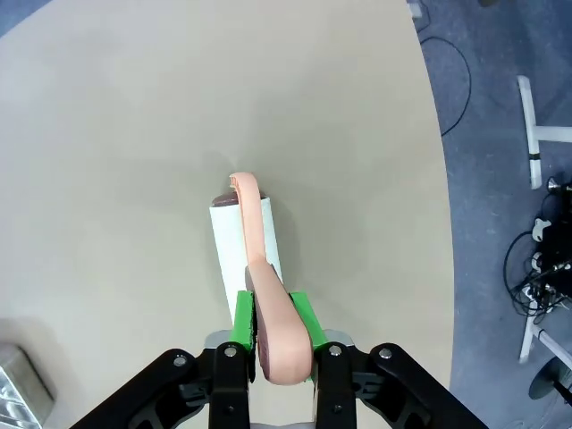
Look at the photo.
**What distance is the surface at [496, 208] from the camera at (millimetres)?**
1189 mm

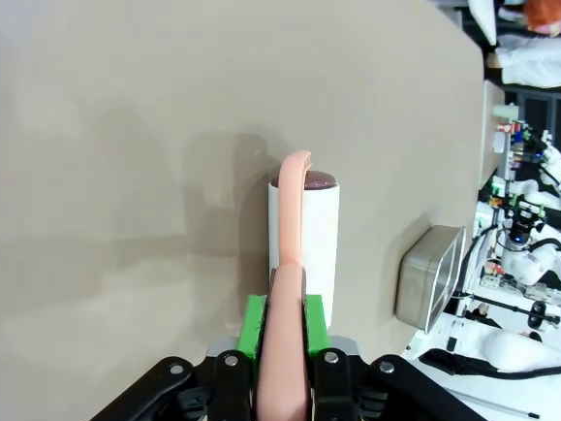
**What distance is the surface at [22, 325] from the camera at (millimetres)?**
120 mm

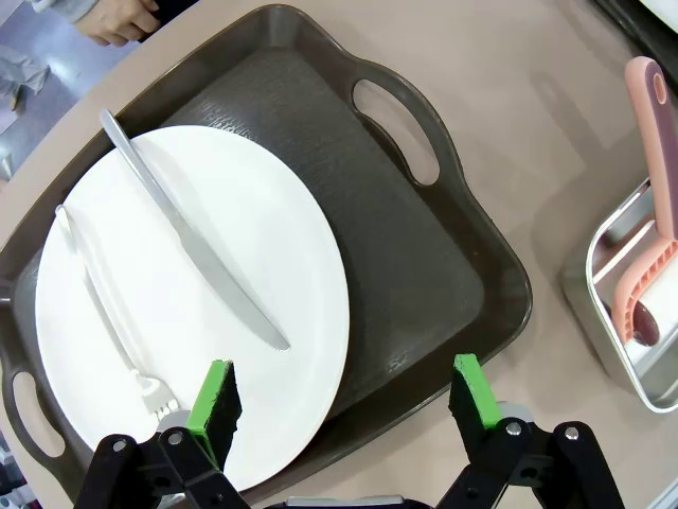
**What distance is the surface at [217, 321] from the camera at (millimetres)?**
236 mm

